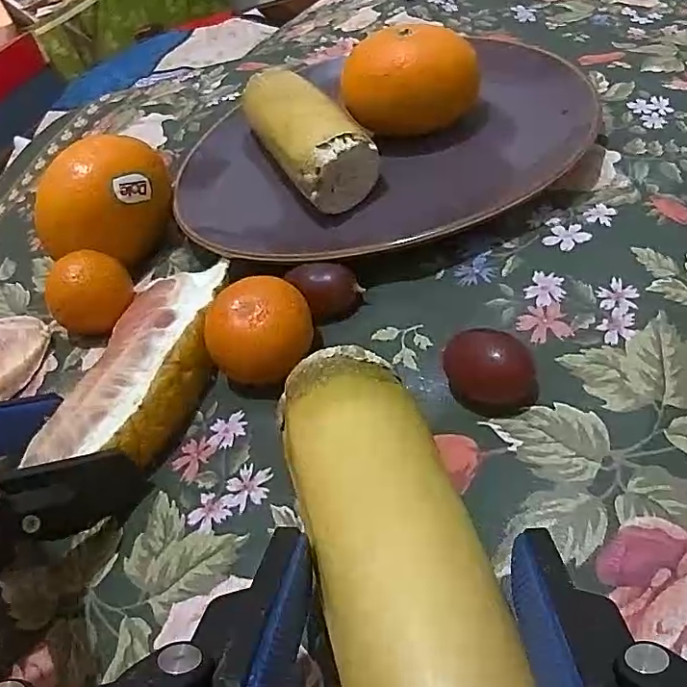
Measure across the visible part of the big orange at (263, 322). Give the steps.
True size ≈ 3.3 cm
Edge pixels: (221, 369), (294, 288)
Size in pixels = sqrt((294 - 221)^2 + (369 - 288)^2) = 109 px
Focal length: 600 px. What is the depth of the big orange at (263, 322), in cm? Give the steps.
Distance from the camera = focal length * true size / size in pixels = 600 * 3.3 / 109 = 18.2 cm
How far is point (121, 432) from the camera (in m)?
0.157
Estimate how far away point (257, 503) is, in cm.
15.2
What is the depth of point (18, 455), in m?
0.174
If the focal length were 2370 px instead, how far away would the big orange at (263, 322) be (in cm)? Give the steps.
Distance from the camera = focal length * true size / size in pixels = 2370 * 3.3 / 109 = 71.8 cm
